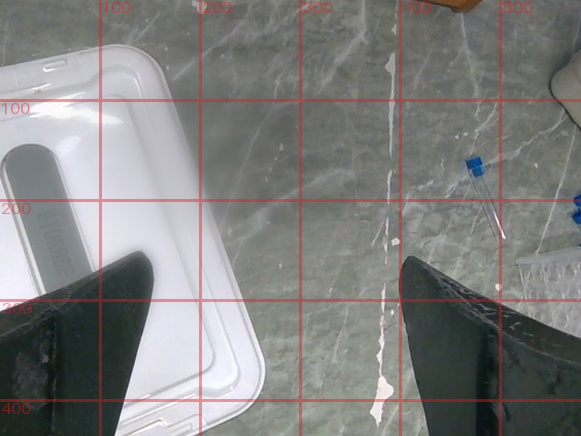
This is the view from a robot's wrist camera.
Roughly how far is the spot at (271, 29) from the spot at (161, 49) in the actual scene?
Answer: 3.8 inches.
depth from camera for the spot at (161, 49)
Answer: 14.0 inches.
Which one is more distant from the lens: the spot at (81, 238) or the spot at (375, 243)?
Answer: The spot at (375, 243).
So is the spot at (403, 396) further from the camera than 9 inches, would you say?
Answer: Yes.
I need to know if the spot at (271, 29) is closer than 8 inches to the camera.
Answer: No.
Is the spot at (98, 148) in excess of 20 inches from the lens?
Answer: No.
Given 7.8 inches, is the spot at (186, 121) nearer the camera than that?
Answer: No.
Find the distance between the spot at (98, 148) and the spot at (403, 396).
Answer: 12.3 inches.
